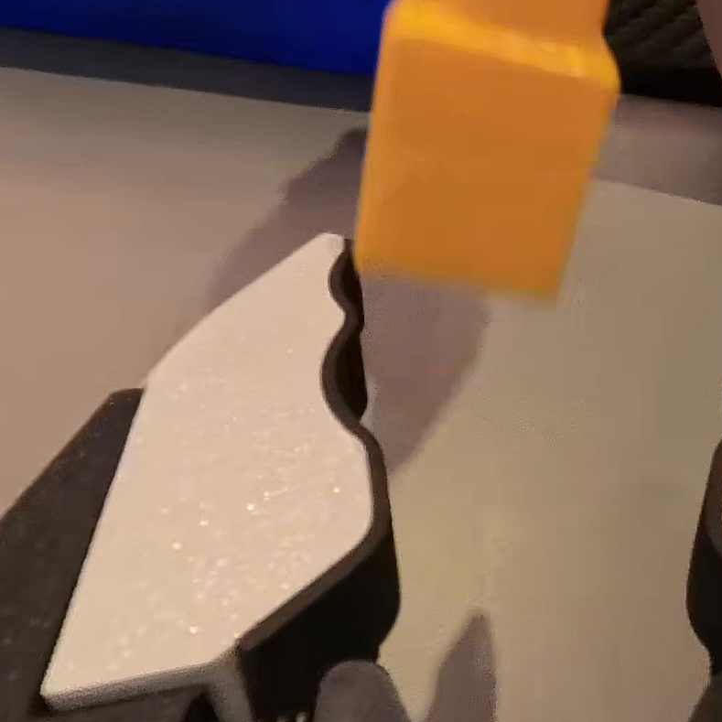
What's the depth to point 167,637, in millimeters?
about 72 millimeters
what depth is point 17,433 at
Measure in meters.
about 0.297 meters
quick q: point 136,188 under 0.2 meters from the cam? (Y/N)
N
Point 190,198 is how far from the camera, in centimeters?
about 34.6 centimeters
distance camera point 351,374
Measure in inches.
about 4.2 inches
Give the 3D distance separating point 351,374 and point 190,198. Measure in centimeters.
about 26.0 centimeters
